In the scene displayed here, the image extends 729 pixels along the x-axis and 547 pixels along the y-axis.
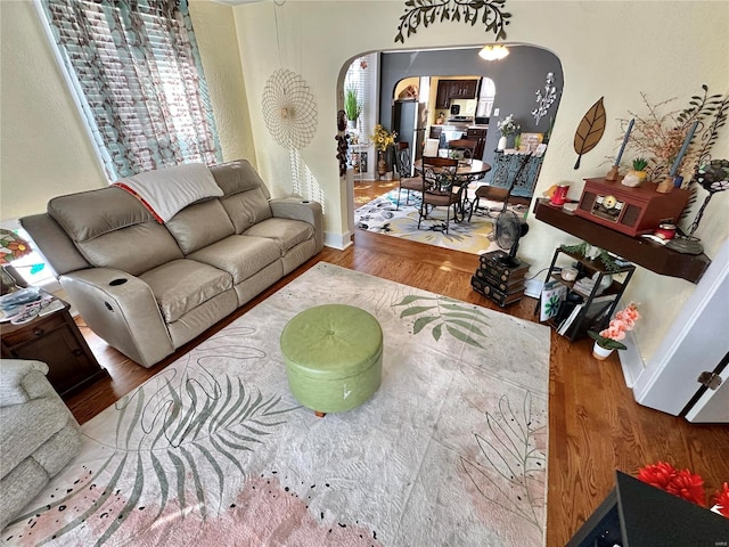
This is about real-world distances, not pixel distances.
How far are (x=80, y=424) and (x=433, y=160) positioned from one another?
414 cm

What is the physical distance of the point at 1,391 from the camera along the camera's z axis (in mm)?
1261

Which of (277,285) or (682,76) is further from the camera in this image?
(277,285)

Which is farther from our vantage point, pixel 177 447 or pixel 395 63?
pixel 395 63

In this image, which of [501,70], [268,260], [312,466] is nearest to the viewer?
[312,466]

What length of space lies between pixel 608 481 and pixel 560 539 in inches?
15.8

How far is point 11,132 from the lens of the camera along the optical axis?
2.04m

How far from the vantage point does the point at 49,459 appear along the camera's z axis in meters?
1.41

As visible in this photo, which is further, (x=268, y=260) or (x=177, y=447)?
(x=268, y=260)

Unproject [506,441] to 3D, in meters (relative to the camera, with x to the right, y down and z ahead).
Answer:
(0.75, 0.89, 1.62)

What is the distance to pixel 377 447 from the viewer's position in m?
1.58

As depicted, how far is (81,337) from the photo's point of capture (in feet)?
6.08

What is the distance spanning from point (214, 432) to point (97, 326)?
3.94 ft

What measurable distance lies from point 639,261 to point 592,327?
0.73 meters

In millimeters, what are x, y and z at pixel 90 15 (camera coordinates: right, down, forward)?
(-2008, -1891, 2250)

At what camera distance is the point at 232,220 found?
3004 millimetres

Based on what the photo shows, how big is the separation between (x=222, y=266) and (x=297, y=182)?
1.59 metres

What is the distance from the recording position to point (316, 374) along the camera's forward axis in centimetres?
152

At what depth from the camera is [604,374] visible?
2.02 m

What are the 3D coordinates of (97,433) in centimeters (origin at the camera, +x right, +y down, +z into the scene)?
(-145, 87, 166)

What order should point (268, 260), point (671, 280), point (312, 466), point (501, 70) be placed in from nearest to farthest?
point (312, 466)
point (671, 280)
point (268, 260)
point (501, 70)

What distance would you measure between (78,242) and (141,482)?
1.61m

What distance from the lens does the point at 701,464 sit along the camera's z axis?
1.52 meters
